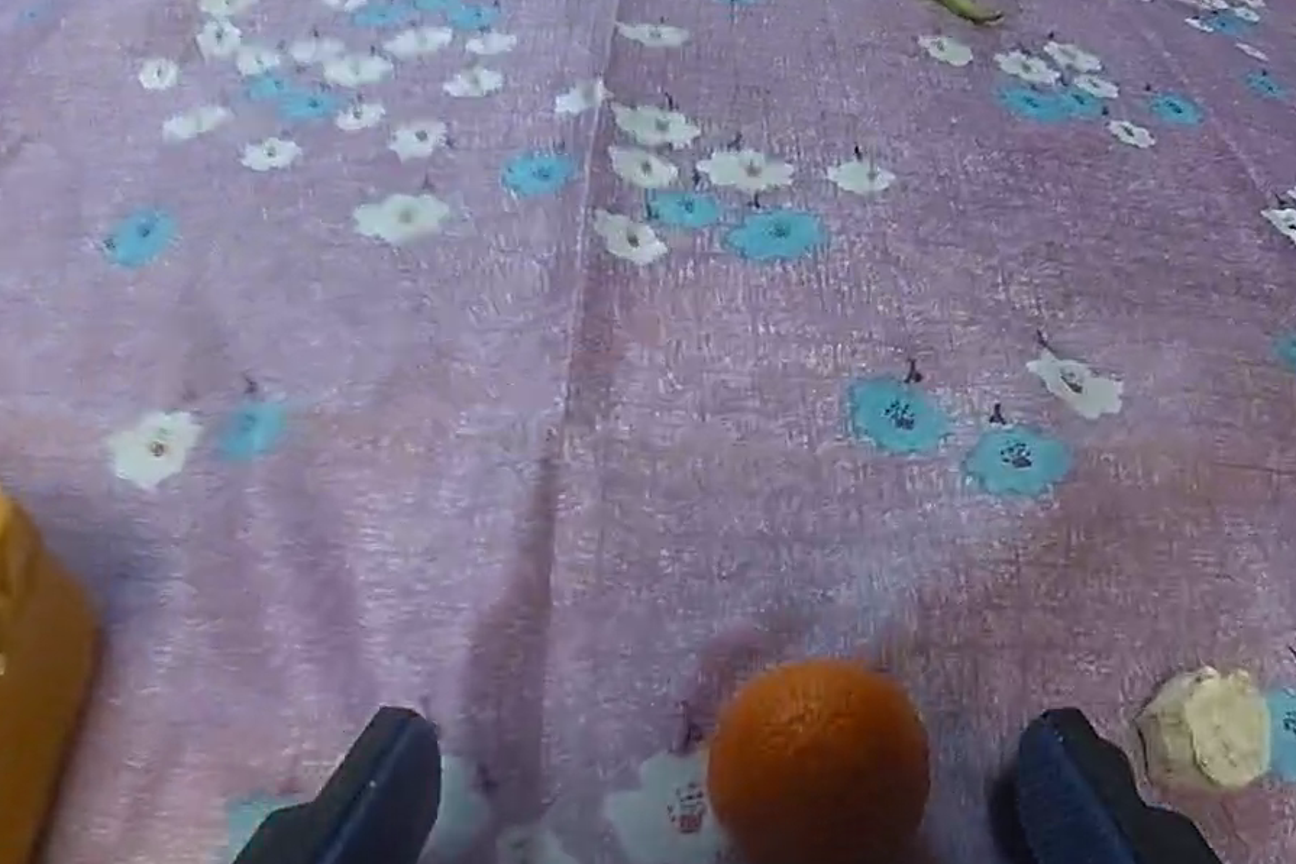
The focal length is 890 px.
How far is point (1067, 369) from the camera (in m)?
0.21
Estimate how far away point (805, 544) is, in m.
0.17
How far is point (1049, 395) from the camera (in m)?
0.20
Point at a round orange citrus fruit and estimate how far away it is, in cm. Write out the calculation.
Pixel: (820, 767)
Opposite edges: (707, 774), (930, 774)
Size in pixels = 930 - 707 = 223 px
Actual size ≈ 3.3 cm
Distance from the camera = focal length * actual size / size in pixels = 890 * 3.3 / 223 = 13.2 cm
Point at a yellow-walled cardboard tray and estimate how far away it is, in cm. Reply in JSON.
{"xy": [16, 627], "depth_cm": 11.7}
